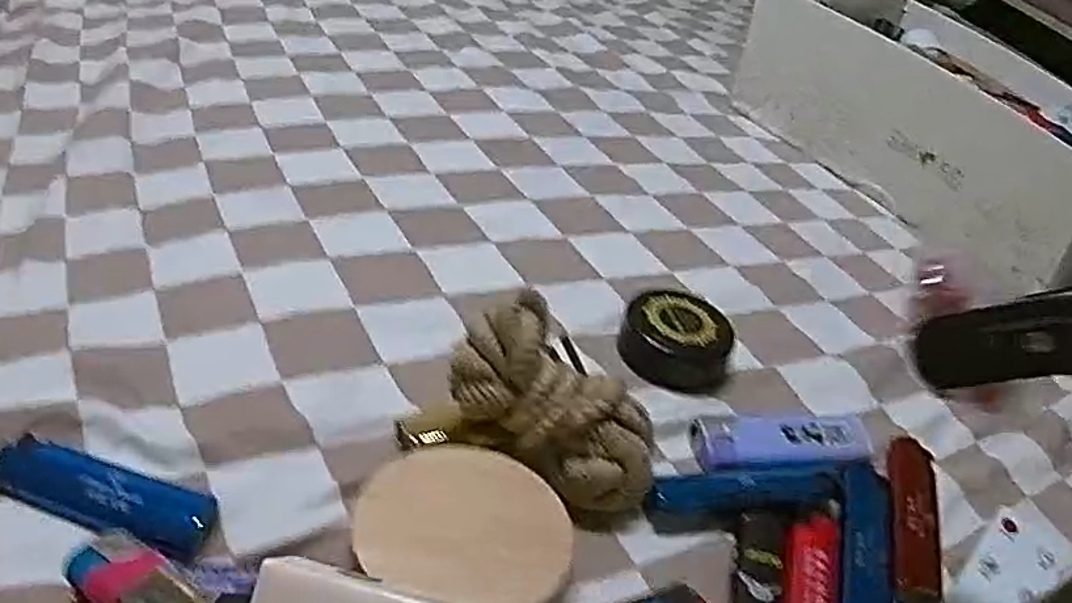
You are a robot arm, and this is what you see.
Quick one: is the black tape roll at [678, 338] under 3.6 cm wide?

No

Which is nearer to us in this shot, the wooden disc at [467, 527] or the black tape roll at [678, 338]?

The wooden disc

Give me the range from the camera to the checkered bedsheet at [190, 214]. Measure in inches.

Around 14.9 in

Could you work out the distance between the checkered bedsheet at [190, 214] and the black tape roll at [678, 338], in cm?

Around 23.9 cm

